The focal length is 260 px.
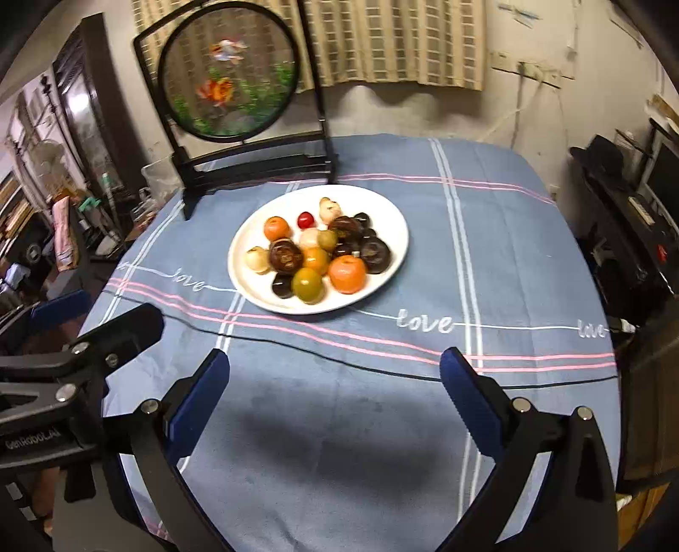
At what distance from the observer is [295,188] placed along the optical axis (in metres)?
0.504

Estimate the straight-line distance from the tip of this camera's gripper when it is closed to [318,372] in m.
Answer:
0.160

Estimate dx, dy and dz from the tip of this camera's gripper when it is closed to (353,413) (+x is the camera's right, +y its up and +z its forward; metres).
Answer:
(0.016, -0.102, 0.110)

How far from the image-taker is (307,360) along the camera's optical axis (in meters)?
0.284

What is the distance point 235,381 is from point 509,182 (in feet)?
1.864

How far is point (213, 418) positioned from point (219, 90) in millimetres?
531

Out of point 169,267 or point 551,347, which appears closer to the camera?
point 551,347

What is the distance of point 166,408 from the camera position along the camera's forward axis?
0.065m

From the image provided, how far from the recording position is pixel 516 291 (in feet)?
0.910

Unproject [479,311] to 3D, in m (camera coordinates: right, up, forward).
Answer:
(0.171, -0.040, 0.276)

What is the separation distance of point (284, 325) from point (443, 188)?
0.347 meters

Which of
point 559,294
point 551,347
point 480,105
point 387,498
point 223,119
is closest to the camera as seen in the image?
point 387,498

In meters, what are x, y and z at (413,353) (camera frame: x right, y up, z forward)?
(0.083, -0.082, 0.266)

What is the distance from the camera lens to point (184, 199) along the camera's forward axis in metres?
0.503

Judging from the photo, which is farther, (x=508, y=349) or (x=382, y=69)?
(x=382, y=69)

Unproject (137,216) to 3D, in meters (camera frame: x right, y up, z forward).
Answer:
(-1.102, 0.336, 1.105)

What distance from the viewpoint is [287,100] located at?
38.2 centimetres

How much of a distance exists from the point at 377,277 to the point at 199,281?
0.282m

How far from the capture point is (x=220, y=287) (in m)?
0.372

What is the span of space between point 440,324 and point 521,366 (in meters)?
0.111

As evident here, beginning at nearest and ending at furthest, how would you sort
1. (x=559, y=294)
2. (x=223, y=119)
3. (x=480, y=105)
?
(x=559, y=294), (x=223, y=119), (x=480, y=105)

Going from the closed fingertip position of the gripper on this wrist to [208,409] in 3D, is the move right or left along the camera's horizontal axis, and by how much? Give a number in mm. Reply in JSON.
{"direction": "left", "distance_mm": 51}

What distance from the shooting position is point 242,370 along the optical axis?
287 millimetres

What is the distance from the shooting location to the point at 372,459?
0.205m

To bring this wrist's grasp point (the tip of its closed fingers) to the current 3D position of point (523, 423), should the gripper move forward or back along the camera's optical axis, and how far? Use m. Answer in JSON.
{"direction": "back", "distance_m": 0.075}

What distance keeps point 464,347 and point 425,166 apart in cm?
36.6
